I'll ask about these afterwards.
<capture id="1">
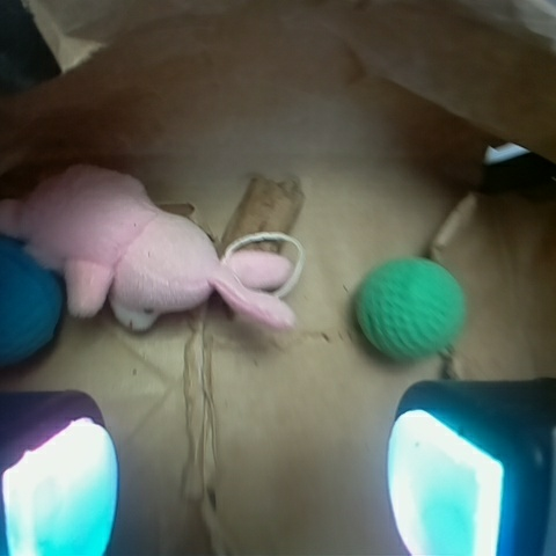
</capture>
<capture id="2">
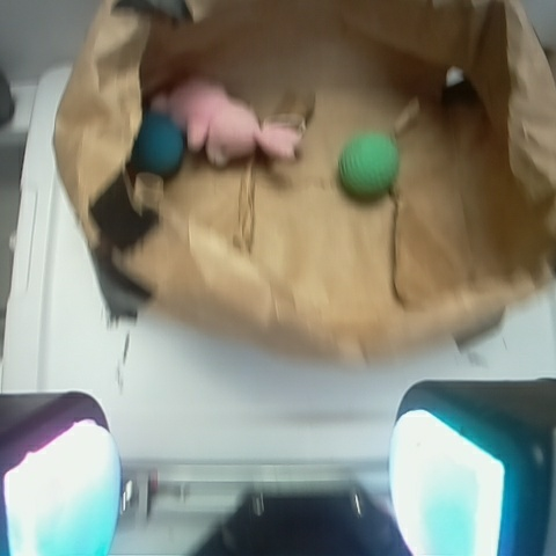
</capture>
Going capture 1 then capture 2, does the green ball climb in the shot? yes
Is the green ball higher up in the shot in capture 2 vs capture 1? yes
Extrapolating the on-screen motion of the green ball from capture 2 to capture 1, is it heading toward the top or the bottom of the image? the bottom
